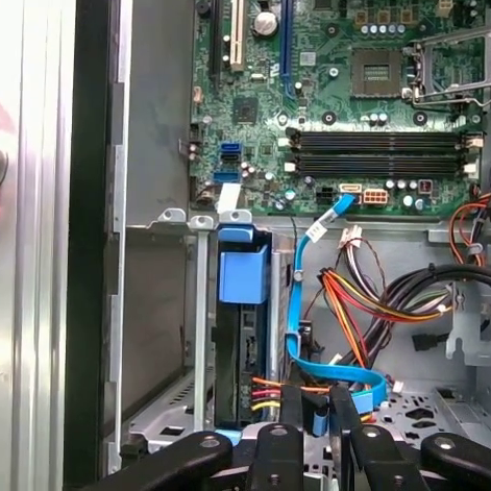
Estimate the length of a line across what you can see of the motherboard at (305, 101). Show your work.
True span: about 23.9 cm
Endpoints: (193, 99), (483, 105)
Span in pixels = sqrt((483 - 193)^2 + (105 - 99)^2) = 290 px
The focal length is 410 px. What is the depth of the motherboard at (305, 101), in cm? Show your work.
Distance from the camera = focal length * true span / span in pixels = 410 * 23.9 / 290 = 33.8 cm
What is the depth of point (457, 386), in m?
0.347
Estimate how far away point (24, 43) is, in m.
0.394
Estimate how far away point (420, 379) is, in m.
0.350
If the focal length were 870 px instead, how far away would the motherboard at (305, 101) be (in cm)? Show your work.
Distance from the camera = focal length * true span / span in pixels = 870 * 23.9 / 290 = 71.7 cm
